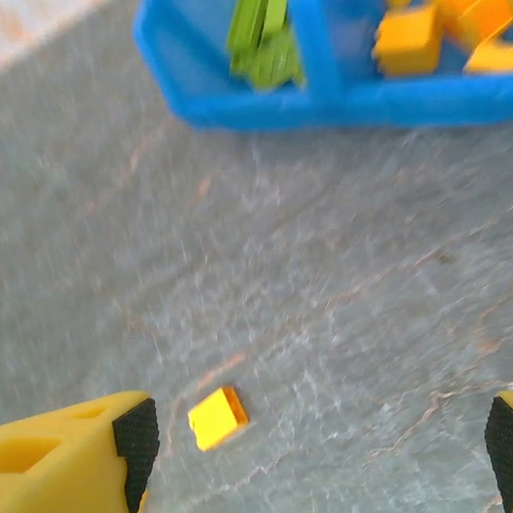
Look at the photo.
The orange lego located at [406, 48] would end up on which side, right or left, if the picture were turned through 180°? -> Left.
Quick one, camera's view: which side of the orange lego located at [406, 48] is farther from the gripper, right or left? -> Right.
